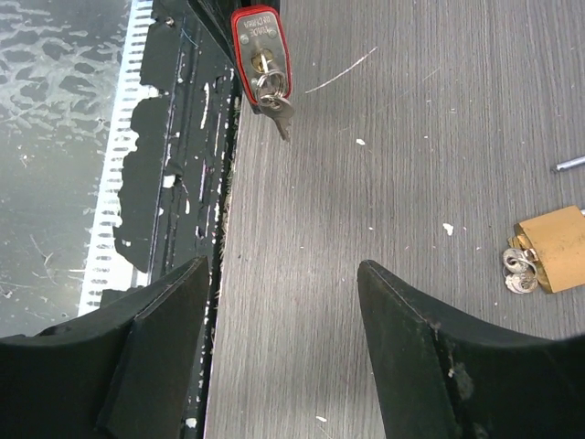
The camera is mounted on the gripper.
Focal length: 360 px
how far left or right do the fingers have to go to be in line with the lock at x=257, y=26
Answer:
For the fingers to line up with the lock at x=257, y=26, the hand should shift 9 mm to the left.
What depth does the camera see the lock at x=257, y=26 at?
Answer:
The distance between the camera and the lock at x=257, y=26 comes out to 128 mm.
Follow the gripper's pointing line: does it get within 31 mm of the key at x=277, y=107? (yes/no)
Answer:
no
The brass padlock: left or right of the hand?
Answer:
The brass padlock is positioned to the gripper's right.
